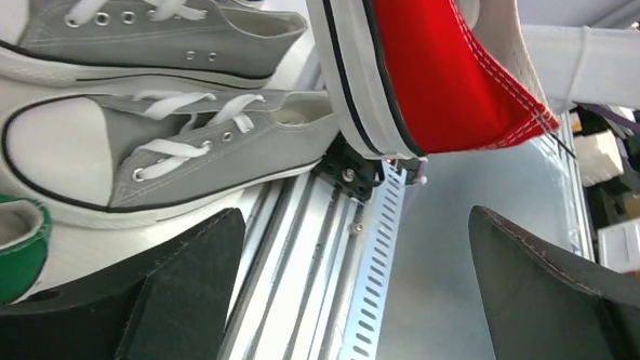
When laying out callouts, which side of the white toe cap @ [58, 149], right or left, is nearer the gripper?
Right
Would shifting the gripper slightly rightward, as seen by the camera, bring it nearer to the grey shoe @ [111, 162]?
No
